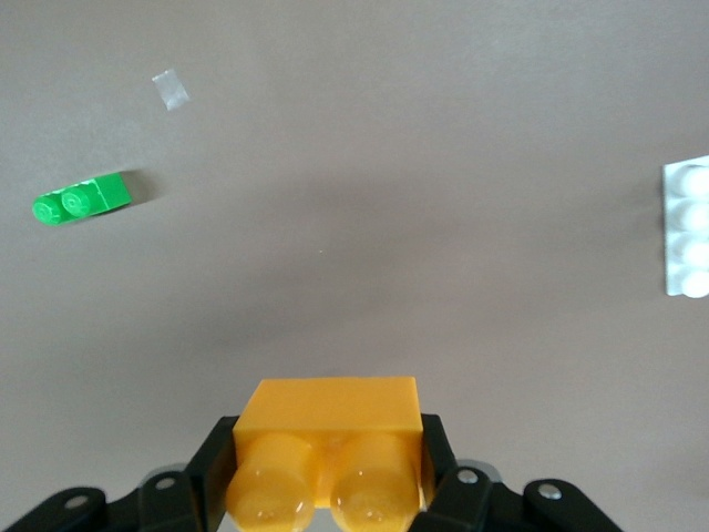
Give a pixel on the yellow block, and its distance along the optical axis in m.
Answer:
(326, 450), 0.135 m

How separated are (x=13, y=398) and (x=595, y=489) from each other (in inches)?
28.48

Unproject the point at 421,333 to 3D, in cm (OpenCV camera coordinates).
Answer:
(6.7, 6.6, 45.3)

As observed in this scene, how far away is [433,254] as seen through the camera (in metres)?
0.420

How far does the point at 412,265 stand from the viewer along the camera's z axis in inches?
16.78

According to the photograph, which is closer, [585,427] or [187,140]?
[187,140]

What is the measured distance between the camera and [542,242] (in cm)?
40.6

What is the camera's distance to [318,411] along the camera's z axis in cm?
14.5

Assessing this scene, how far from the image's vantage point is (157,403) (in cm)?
52.0

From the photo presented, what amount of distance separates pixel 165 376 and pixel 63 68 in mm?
333

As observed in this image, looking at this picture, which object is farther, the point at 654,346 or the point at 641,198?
the point at 654,346

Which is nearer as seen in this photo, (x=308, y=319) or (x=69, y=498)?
(x=69, y=498)

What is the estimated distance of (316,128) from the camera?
387 millimetres

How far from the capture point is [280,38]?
0.363 m

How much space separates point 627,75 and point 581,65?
39mm

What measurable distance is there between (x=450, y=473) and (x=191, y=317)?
414 mm

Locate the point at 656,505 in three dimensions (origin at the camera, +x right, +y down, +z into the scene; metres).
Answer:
(0.355, 0.280, 0.508)

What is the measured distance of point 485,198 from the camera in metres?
0.396
